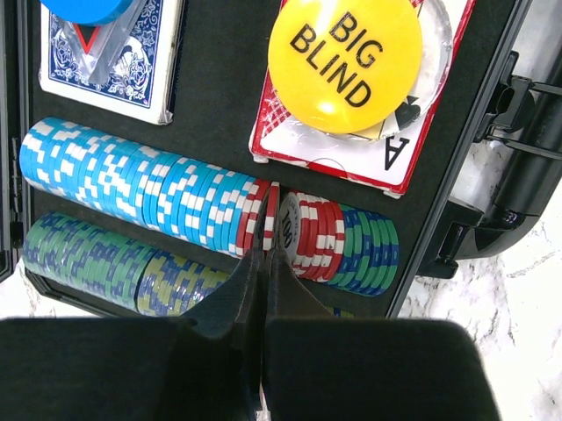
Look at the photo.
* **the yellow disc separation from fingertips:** 84 mm
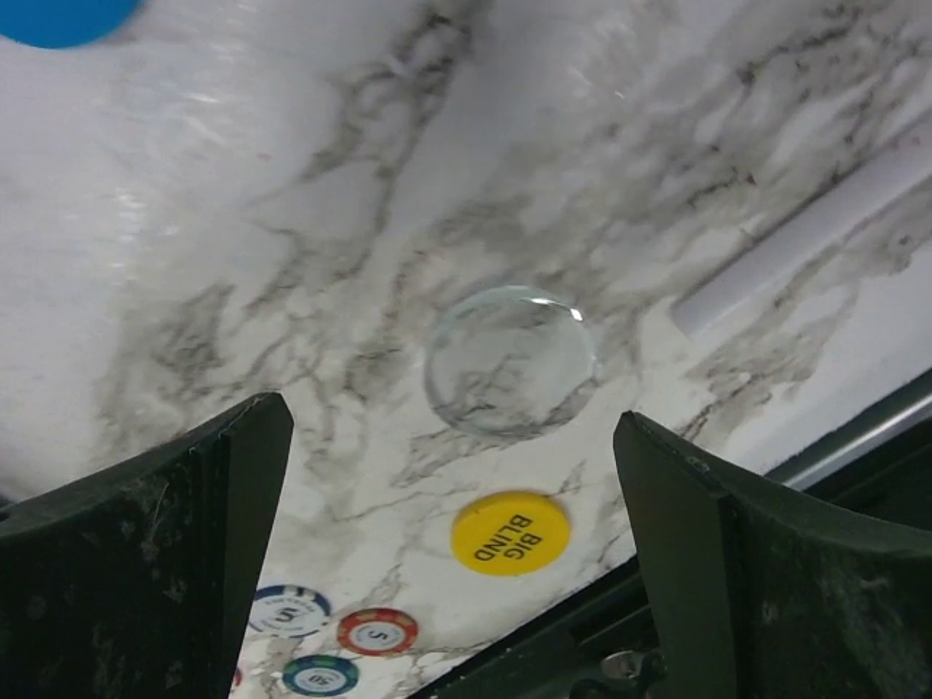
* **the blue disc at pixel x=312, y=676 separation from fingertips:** 228 mm
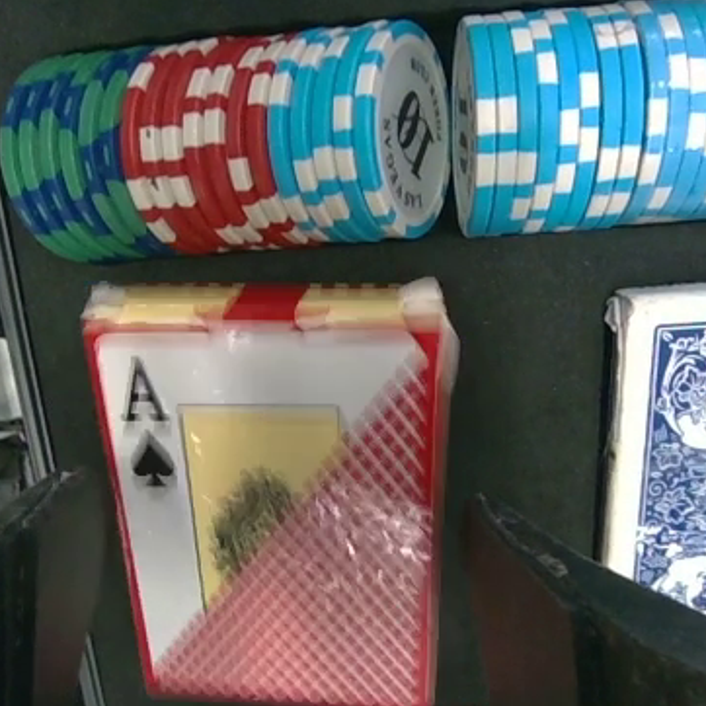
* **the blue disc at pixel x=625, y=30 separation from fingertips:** 104 mm
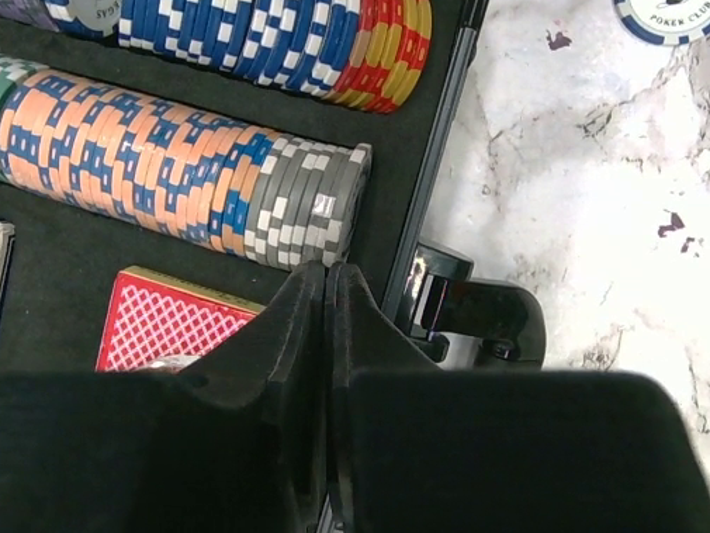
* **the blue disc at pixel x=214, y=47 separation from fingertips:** 74 mm
